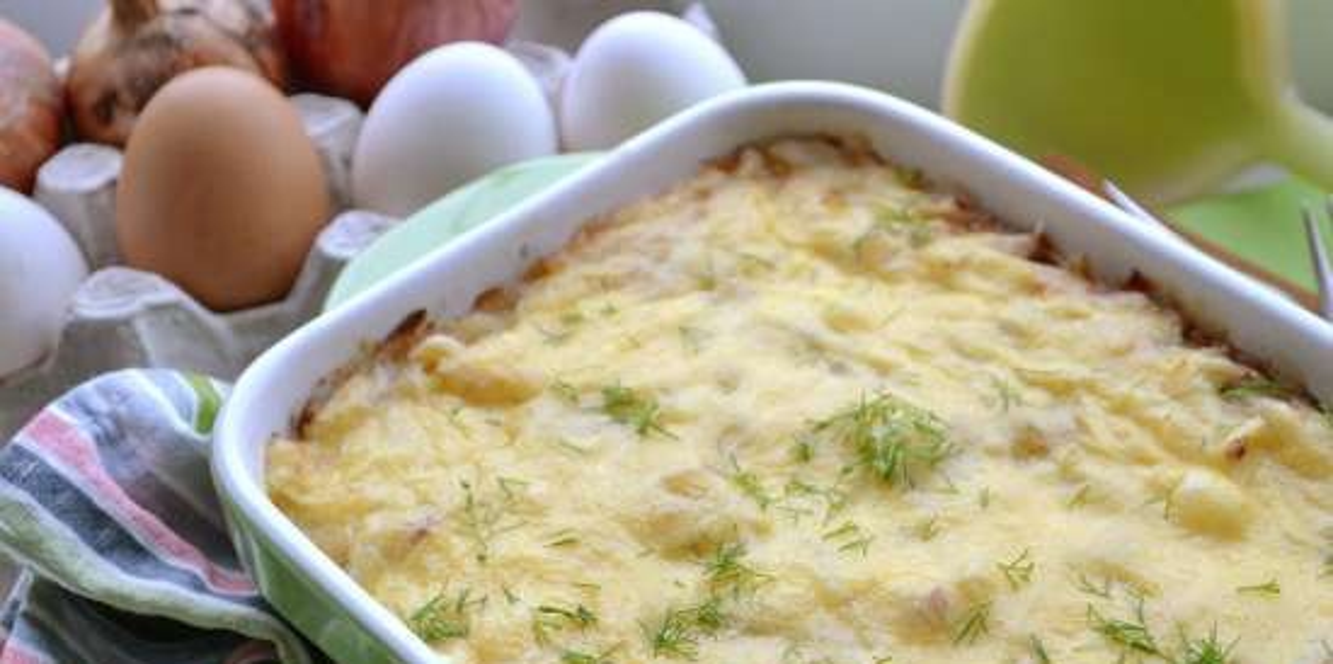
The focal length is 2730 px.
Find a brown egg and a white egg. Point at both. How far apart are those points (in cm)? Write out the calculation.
Brown egg: at (221, 190), depth ≈ 58.4 cm
White egg: at (449, 127), depth ≈ 60.9 cm
Difference across the image ≈ 4.9 cm
Depth difference = 60.9 - 58.4 = 2.5 cm
Straight-line distance = √(difference across the image² + depth difference²) = √(4.9² + 2.5²) = 5.5 cm
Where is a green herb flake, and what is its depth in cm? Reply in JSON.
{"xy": [890, 437], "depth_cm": 49.4}
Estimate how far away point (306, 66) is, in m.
0.658
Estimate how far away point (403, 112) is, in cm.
61.0
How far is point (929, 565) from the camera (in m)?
0.471
